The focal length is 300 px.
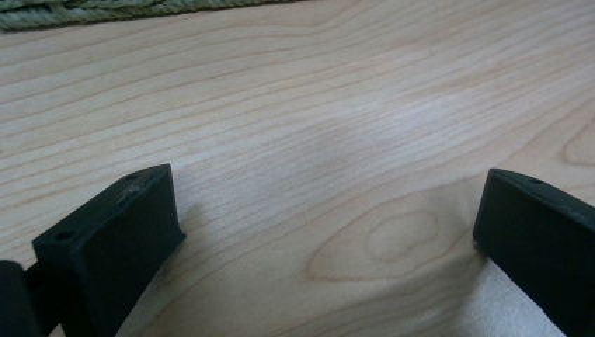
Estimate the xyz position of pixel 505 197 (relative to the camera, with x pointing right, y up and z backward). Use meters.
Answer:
(0.051, -0.007, -0.074)

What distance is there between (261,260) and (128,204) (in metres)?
0.042

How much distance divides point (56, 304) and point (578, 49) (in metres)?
0.192

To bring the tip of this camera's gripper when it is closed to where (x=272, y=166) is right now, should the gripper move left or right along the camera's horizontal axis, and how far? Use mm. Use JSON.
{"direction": "left", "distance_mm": 19}

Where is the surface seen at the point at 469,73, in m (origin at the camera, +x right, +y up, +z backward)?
(0.070, 0.038, -0.121)

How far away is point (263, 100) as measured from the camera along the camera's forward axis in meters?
0.115

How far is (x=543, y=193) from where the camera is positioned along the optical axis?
0.221 feet

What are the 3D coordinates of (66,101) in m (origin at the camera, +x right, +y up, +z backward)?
(-0.086, 0.025, -0.113)

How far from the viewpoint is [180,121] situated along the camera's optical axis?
11.0 cm

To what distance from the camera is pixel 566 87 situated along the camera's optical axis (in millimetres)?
119

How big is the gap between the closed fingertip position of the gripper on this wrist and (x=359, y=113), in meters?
0.030

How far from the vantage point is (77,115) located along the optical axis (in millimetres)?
111

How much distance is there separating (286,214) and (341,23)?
0.293 ft

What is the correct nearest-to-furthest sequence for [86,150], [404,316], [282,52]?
1. [404,316]
2. [86,150]
3. [282,52]

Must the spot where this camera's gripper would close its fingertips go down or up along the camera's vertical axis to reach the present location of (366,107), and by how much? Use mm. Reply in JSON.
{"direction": "up", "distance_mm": 29}

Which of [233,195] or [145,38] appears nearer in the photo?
[233,195]

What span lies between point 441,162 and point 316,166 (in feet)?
0.142

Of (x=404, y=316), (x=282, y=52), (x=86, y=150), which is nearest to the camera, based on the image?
(x=404, y=316)

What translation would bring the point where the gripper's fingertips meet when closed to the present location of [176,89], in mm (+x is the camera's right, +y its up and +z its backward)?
(-57, 37, -4)

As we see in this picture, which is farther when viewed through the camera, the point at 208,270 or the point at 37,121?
the point at 37,121

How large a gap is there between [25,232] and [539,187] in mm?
142

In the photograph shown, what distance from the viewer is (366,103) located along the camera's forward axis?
11.5 cm

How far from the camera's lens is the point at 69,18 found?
4.94 inches

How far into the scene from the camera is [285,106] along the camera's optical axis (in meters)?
0.113

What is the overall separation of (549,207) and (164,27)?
0.480 feet

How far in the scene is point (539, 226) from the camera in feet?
0.216
